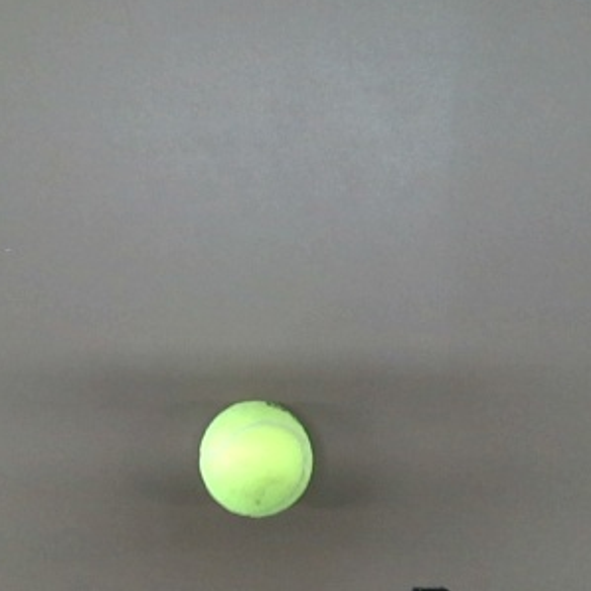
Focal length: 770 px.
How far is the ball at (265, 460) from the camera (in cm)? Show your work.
Real span ≈ 6.5 cm
Edges: (198, 460), (313, 460)
Span in pixels = 313 - 198 = 115 px
Distance = focal length · real span / span in pixels = 770 · 6.5 / 115 = 43.5 cm
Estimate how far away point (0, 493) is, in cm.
49.3
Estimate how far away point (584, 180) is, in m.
0.446
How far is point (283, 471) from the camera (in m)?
0.427
